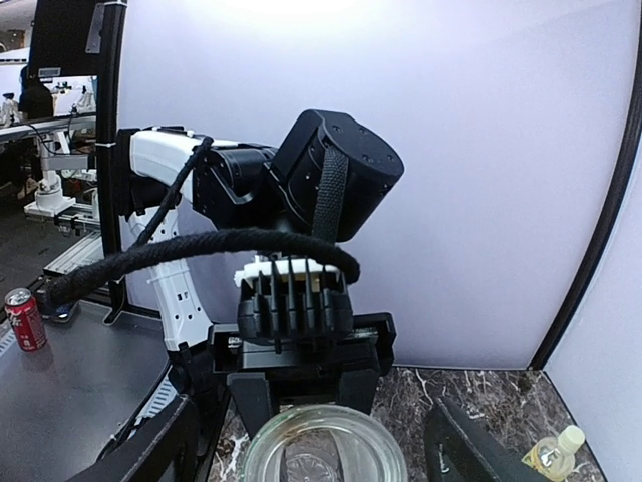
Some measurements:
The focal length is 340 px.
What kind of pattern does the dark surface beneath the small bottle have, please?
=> It has a marble-like pattern with pale veins.
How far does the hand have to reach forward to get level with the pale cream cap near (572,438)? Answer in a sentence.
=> The pale cream cap near (572,438) is 8.2 cm ahead.
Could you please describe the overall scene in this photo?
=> A white and black robot arm reaches over a work surface in front of plain white panels, with a clear round container near its gripper. Other items sit around it, and a busy workspace with more equipment is visible in the background on the left.
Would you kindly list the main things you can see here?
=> I can see a robot arm with a gripper, a thick black cable, a clear round container, a red can, a small bottle with a pale cap, and white panels with black edges.
